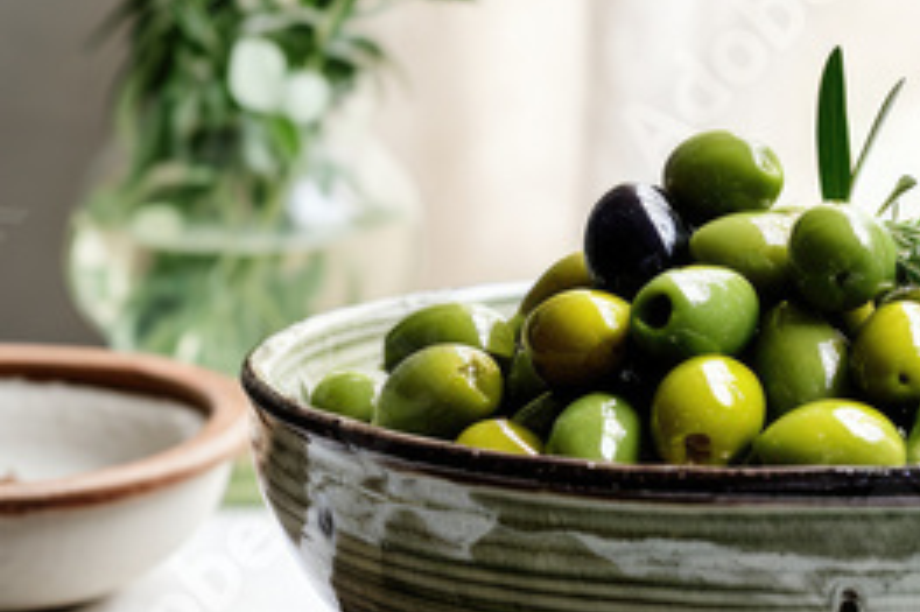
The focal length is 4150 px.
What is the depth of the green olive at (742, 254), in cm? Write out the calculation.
Opposite edges: (689, 255), (788, 255)
Actual size ≈ 2.0 cm
Size in pixels = 788 - 689 = 99 px
Depth = focal length · actual size / size in pixels = 4150 · 2.0 / 99 = 83.8 cm
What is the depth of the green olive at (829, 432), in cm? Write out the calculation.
Opposite edges: (752, 445), (906, 445)
Actual size ≈ 3.0 cm
Size in pixels = 906 - 752 = 154 px
Depth = focal length · actual size / size in pixels = 4150 · 3.0 / 154 = 80.8 cm
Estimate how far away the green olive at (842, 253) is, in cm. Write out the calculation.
Opposite edges: (841, 204), (841, 316)
Actual size ≈ 2.3 cm
Size in pixels = 316 - 204 = 112 px
Depth = focal length · actual size / size in pixels = 4150 · 2.3 / 112 = 85.2 cm
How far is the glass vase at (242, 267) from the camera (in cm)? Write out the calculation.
Opposite edges: (75, 306), (416, 200)
Actual size ≈ 10.1 cm
Size in pixels = √((416 - 75)² + (306 - 200)²) = 357 px
Depth = focal length · actual size / size in pixels = 4150 · 10.1 / 357 = 117.4 cm
